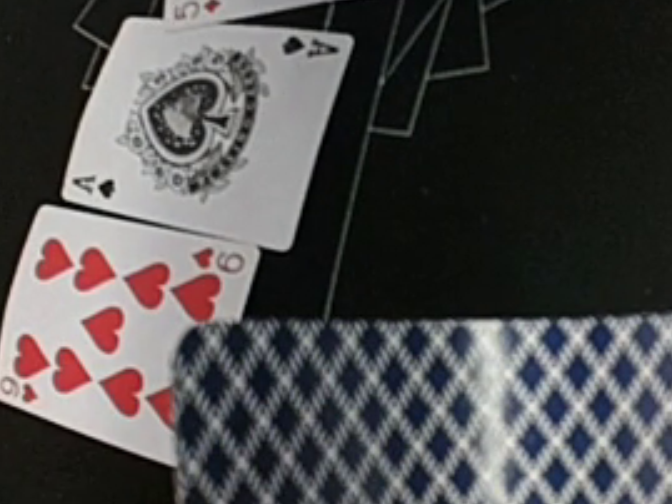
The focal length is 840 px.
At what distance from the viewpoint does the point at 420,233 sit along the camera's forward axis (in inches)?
8.01

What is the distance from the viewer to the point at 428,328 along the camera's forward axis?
6.2 cm

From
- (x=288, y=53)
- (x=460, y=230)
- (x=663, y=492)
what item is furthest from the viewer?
(x=288, y=53)

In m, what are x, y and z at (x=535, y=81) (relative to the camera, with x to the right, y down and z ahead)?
(0.049, -0.042, 0.200)

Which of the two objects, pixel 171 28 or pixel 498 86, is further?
pixel 171 28

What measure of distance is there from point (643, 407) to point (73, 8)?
261 millimetres

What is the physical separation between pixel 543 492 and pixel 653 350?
14 millimetres

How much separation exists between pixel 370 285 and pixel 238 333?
5.65 inches

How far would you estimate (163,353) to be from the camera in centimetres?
22.4

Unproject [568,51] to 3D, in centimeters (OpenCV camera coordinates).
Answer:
(5.7, -5.0, 19.8)

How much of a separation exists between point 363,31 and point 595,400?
0.179 meters

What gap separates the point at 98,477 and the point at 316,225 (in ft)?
0.310

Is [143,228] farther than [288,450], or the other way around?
[143,228]

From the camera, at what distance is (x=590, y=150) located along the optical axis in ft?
0.625

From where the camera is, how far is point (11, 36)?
285 millimetres

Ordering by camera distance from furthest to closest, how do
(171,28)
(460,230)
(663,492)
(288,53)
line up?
(171,28), (288,53), (460,230), (663,492)

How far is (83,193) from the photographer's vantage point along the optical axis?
0.250m

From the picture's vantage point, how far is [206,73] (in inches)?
9.49

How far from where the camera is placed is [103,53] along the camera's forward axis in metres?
0.263

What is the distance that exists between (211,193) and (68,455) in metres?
0.086

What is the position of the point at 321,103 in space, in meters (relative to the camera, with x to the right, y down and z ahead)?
(-0.004, -0.039, 0.223)

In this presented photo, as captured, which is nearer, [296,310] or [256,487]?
[256,487]

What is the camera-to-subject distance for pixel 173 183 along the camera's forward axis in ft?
0.776
